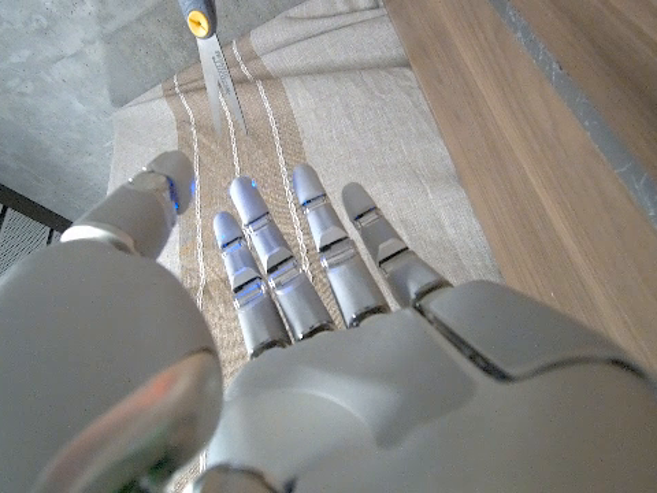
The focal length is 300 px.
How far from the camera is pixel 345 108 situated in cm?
68.5

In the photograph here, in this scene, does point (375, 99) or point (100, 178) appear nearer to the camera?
point (375, 99)

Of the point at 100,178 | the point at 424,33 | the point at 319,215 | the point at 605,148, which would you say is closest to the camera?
the point at 319,215

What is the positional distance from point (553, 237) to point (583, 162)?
8.7 cm

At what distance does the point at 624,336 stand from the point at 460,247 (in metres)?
0.25

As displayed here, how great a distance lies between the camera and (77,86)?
857 millimetres

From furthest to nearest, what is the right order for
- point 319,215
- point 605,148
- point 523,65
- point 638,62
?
point 523,65
point 605,148
point 638,62
point 319,215

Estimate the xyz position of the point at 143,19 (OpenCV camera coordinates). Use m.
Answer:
(-0.512, -0.573, 0.778)

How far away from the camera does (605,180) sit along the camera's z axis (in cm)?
26.6

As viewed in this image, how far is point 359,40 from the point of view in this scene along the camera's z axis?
0.78m

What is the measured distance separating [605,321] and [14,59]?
52.83 inches

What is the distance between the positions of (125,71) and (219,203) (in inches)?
23.53

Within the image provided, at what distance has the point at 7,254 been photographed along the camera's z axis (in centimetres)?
102.8

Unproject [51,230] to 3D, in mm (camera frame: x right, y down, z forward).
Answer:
(-1280, -67, 1221)

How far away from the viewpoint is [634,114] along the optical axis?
231mm

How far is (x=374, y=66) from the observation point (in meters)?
0.75

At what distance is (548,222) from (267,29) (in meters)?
0.84

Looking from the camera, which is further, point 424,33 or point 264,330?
point 424,33

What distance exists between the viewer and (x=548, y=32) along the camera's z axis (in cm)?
28.5

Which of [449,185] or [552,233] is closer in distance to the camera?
[552,233]

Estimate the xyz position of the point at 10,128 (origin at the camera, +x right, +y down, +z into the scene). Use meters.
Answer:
(-1.093, -0.376, 0.893)

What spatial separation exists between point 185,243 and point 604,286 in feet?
2.12

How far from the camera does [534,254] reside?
391 mm
